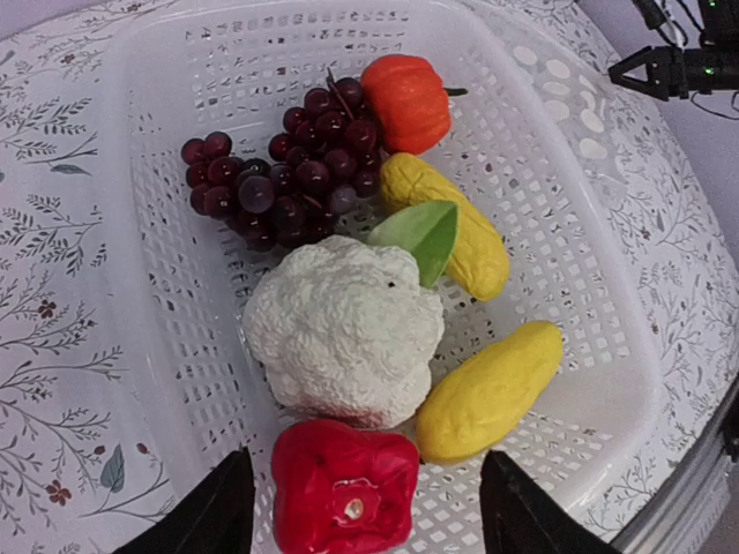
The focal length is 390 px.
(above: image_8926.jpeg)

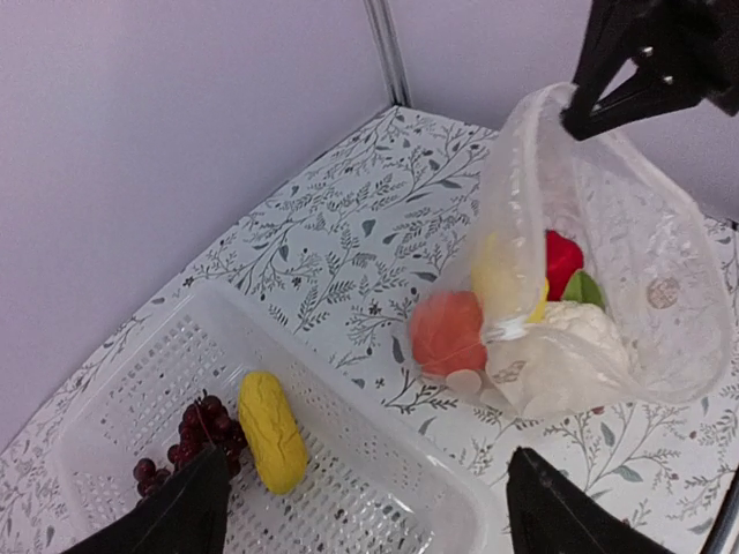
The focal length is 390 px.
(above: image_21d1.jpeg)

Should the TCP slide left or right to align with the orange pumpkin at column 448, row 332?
right
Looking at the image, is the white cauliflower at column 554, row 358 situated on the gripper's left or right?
right
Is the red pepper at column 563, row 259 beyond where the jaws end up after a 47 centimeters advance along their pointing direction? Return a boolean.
false
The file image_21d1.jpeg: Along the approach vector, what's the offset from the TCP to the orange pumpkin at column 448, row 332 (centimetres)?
18.6
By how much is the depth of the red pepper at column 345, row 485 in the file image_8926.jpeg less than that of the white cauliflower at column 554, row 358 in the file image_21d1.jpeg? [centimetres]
8.2
